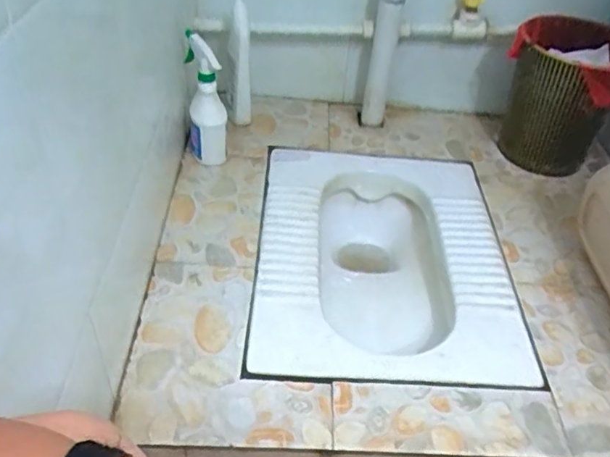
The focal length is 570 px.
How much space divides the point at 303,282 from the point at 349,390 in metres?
0.200

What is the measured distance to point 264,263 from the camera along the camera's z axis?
0.890 m

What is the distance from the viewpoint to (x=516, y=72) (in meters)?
1.082

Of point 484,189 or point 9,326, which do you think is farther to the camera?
point 484,189

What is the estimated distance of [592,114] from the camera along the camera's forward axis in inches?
41.07

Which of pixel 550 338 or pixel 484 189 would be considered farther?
pixel 484 189

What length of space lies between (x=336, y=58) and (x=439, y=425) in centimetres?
79.4

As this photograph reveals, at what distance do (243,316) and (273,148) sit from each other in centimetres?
43.2

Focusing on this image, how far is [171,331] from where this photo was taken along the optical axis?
0.770 meters

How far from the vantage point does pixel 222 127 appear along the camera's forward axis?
1.055 metres

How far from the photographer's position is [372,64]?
1.165 metres

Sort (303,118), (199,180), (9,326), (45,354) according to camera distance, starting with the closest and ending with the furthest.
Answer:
(9,326)
(45,354)
(199,180)
(303,118)

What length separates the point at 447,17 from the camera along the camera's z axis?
44.37 inches

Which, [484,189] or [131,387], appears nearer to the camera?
[131,387]

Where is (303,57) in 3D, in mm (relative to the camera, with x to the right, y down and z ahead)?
(-2, -355, 1184)

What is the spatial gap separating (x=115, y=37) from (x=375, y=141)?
0.643m

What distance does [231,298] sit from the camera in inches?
32.82

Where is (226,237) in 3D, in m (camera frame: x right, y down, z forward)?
(-0.127, 0.016, 0.927)

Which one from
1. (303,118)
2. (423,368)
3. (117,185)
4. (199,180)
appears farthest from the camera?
(303,118)

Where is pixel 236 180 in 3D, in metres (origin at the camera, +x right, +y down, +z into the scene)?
(-0.125, -0.087, 1.038)

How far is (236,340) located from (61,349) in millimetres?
305

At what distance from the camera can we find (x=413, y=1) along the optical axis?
1097 millimetres

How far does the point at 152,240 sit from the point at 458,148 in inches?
26.02
